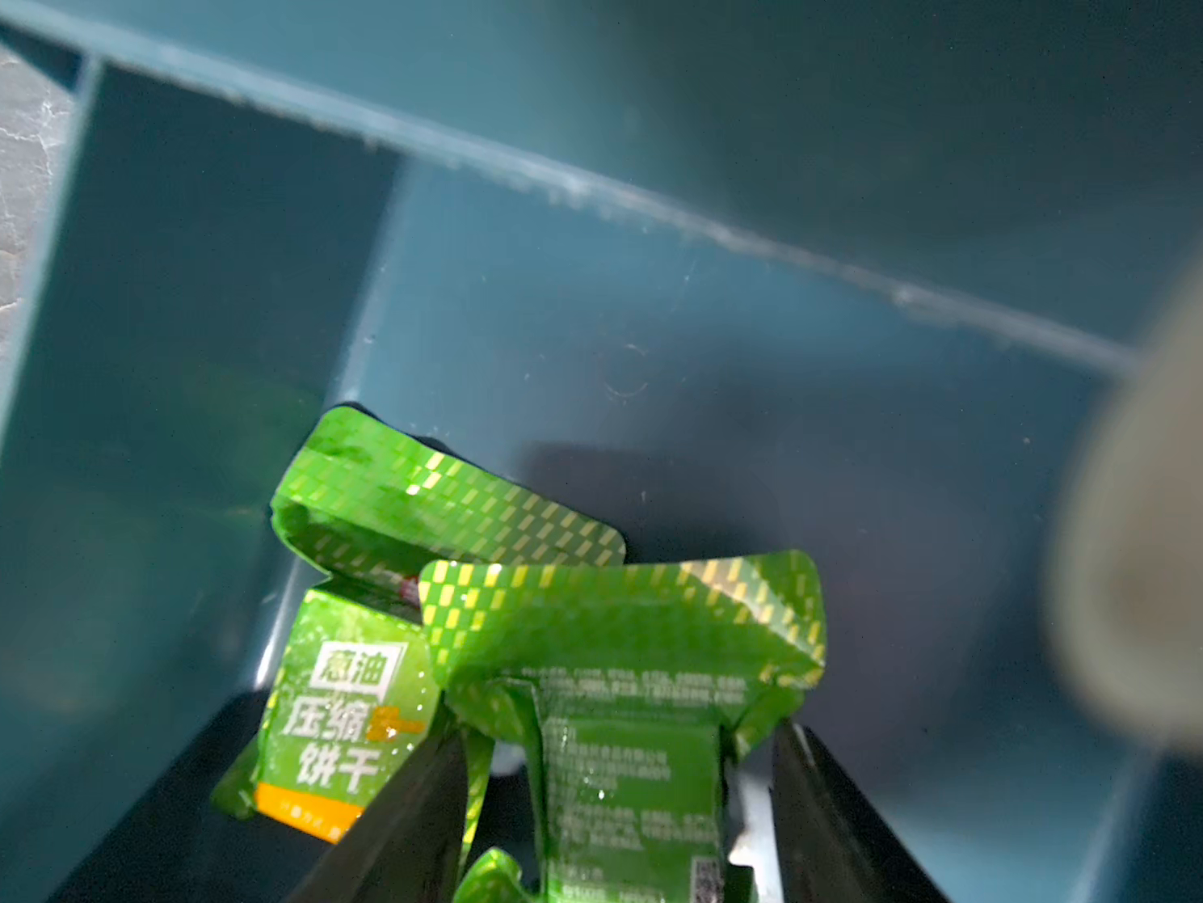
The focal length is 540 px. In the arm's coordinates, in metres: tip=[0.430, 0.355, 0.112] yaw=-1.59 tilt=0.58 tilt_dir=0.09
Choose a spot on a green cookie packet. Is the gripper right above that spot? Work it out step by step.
Green cookie packet: at (376, 503)
Spot straight below the gripper: (613, 779)
Error right in the picture ≈ -0.049 m
Error up in the picture ≈ 0.045 m
Picture right, in the arm's axes = (cos(yaw), sin(yaw)) = (cos(-1.59), sin(-1.59)) = (-0.019, -1.000)
Picture up, in the arm's axes = (-sin(yaw), cos(yaw)) = (1.000, -0.019)
Move = error right × picture right + error up × picture up = -0.049 × (-0.019, -1.000) + 0.045 × (1.000, -0.019) = (0.046, 0.048) m
New position = tip + move = (0.430, 0.355) + (0.046, 0.048) = (0.476, 0.403) m
Distance to move = √(0.046² + 0.048²) = 0.066 m
Lined up (within 0.02 m)? 0.066 ≥ 0.02, so no
